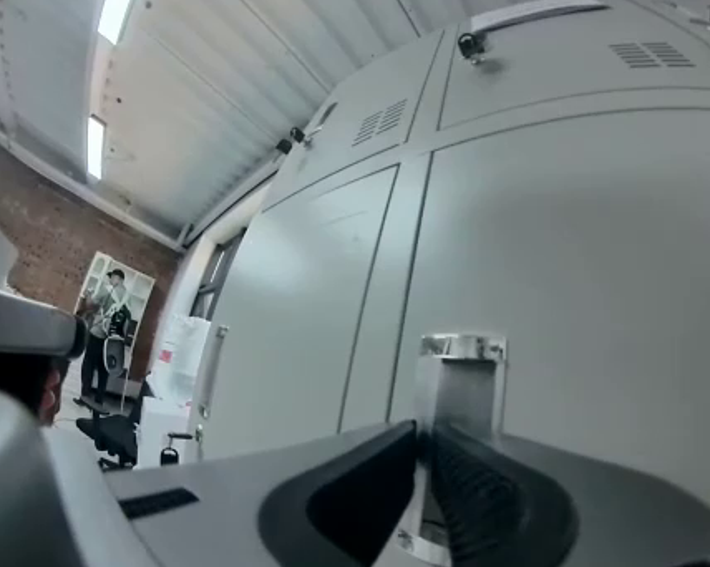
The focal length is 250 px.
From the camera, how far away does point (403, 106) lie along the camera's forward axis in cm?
25.3

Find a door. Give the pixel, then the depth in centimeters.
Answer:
(639,289), 5.6 centimeters

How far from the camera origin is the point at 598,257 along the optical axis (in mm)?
72

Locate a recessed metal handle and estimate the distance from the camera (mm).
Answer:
(458, 370), 106 mm

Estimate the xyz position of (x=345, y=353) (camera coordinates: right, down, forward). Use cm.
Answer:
(-0.6, 4.2, 14.8)

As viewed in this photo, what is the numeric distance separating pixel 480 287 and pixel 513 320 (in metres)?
0.023

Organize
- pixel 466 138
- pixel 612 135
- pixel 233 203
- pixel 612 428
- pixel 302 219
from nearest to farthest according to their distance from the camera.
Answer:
pixel 612 428, pixel 612 135, pixel 466 138, pixel 302 219, pixel 233 203

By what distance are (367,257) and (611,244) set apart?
141 millimetres

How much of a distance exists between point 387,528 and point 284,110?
2351 millimetres

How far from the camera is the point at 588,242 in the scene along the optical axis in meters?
0.077

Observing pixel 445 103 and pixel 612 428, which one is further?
pixel 445 103

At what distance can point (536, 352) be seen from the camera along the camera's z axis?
89 mm

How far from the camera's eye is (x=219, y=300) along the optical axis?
1.172 ft

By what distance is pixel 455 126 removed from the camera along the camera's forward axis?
0.174 m

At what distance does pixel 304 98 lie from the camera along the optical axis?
169.4 cm

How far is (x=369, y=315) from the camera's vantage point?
148 mm

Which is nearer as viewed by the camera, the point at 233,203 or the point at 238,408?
the point at 238,408

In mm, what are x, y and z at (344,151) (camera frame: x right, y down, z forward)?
(-19, -158, 290)

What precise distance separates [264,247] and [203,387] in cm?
18.6
